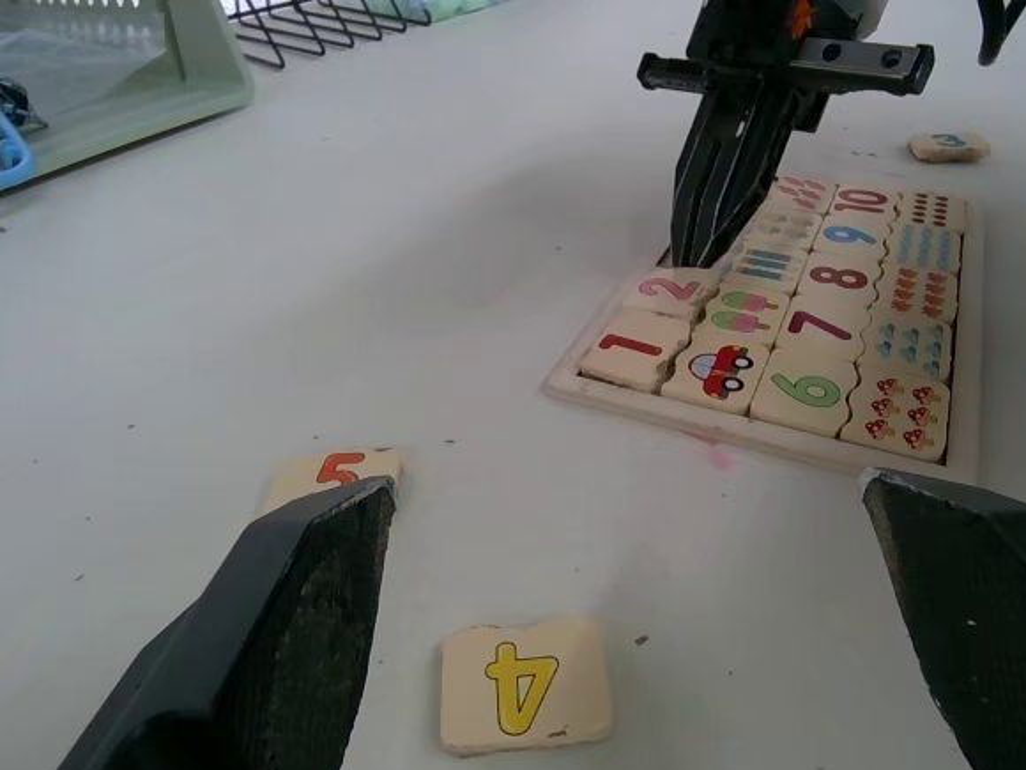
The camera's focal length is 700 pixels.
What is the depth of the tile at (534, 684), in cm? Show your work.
True span ≈ 3.5 cm
Endpoints: (440, 695), (607, 677)
Span in pixels = √((607 − 440)² + (695 − 677)²) = 168 px
Depth = focal length × true span / span in pixels = 700 × 3.5 / 168 = 14.6 cm
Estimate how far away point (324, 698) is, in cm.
7.3
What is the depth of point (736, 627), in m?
0.160
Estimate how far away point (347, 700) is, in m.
0.080
